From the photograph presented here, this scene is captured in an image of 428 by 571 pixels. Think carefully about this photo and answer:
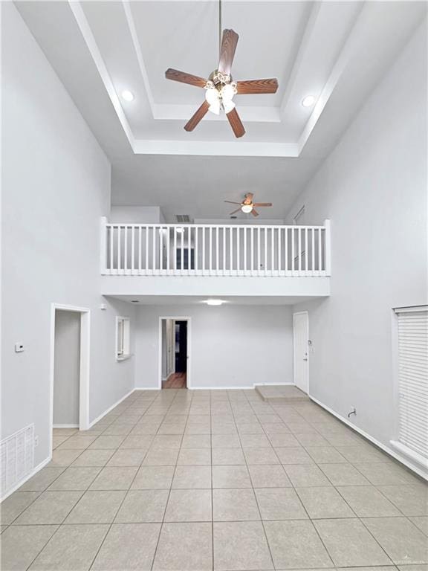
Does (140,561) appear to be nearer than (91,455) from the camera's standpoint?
Yes

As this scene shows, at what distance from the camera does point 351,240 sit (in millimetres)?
4711

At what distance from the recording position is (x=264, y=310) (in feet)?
26.2

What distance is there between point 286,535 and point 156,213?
23.8 ft

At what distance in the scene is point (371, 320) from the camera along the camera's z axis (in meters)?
4.05

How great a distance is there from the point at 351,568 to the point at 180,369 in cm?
1019

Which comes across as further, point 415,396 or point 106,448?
point 106,448

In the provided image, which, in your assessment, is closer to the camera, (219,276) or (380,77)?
(380,77)

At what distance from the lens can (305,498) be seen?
283 centimetres

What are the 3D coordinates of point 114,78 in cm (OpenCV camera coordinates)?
(-135, -281, 420)

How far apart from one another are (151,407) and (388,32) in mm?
6501

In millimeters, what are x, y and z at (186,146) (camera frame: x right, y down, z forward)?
(-500, -2567, 5691)

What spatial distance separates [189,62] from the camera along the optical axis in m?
4.22

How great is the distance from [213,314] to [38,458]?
507 cm

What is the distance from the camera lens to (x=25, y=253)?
3.14 meters

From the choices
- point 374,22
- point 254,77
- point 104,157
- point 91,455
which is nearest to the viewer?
point 374,22

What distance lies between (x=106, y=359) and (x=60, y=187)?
301 centimetres

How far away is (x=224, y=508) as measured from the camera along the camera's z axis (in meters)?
2.69

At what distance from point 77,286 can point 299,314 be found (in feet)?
16.4

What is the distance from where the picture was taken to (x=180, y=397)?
6.82m

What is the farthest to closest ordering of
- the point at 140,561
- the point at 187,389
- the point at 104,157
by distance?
the point at 187,389 > the point at 104,157 > the point at 140,561

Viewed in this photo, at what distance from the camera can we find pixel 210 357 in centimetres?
783

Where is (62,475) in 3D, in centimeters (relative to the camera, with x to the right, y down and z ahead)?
(-161, 202, 328)
